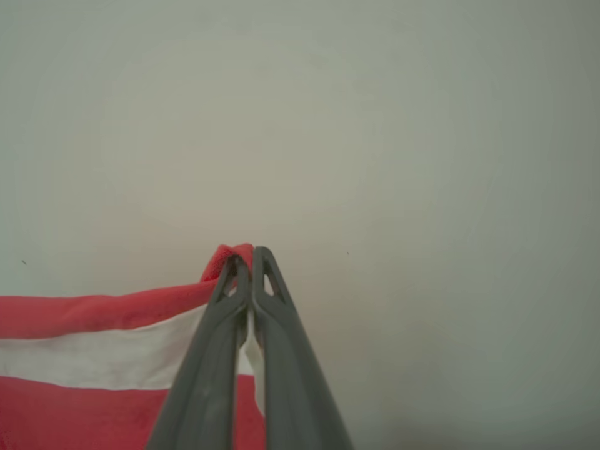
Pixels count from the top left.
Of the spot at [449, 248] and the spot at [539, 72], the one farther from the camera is the spot at [449, 248].
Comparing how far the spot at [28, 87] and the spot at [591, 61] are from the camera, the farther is the spot at [28, 87].
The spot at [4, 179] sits 0.307m from the camera.
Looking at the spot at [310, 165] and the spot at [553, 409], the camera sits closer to the spot at [310, 165].
